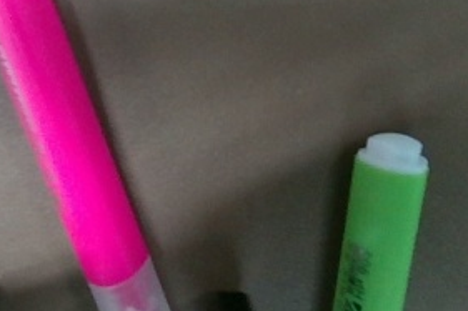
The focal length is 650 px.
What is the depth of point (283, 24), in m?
0.14
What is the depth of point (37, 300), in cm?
15.5
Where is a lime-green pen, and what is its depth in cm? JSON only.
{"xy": [382, 285], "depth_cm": 14.4}
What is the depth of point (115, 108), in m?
0.15
